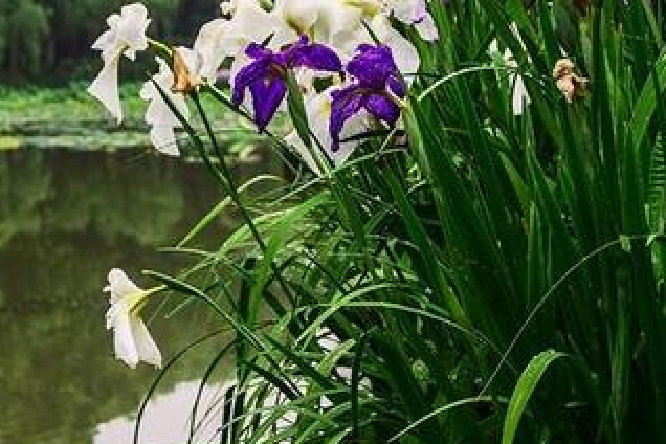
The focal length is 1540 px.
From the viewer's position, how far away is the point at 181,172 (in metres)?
12.6

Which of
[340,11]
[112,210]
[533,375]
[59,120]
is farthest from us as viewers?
[59,120]

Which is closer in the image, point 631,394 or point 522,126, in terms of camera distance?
point 631,394

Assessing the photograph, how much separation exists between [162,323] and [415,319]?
3450mm

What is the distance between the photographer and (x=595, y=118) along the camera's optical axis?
1443 millimetres

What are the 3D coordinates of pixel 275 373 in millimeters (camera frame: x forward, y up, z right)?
(2022, -197, -75)

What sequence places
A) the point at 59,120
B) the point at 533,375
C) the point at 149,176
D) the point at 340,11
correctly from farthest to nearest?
1. the point at 59,120
2. the point at 149,176
3. the point at 340,11
4. the point at 533,375

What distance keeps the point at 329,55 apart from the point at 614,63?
35 centimetres

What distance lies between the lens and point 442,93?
202cm

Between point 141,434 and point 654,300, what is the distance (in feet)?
8.33

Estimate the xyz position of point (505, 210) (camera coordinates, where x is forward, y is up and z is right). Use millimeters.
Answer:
(1596, 12, 179)

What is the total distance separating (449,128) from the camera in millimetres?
1850

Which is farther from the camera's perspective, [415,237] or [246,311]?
[246,311]

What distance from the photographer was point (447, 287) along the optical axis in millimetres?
1588

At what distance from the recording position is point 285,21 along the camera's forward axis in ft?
6.11

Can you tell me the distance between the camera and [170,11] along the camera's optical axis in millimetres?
42773

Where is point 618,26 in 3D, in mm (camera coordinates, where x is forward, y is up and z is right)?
(1739, 222, 325)

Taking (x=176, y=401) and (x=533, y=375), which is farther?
(x=176, y=401)

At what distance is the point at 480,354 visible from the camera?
1.59 m

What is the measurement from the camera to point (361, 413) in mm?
1768

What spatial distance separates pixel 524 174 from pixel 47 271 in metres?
5.10

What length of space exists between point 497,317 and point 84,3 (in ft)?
138

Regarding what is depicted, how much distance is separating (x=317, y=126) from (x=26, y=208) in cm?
757
